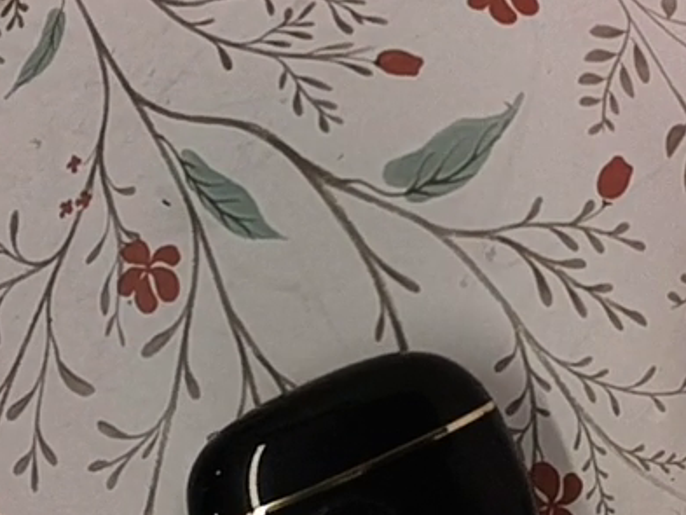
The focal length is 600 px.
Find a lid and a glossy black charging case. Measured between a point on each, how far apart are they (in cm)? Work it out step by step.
Lid: pixel (355, 419), depth ~ 8.5 cm
Glossy black charging case: pixel (362, 510), depth ~ 8.0 cm
Gap across the image ~ 1.2 cm
Depth gap = 8.5 - 8.0 = 0.5 cm
Straight-line distance = sqrt(gap across the image**2 + depth gap**2) = sqrt(1.2**2 + 0.5**2) = 1.3 cm
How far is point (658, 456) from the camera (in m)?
0.10
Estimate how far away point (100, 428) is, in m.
0.11
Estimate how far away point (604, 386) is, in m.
0.10
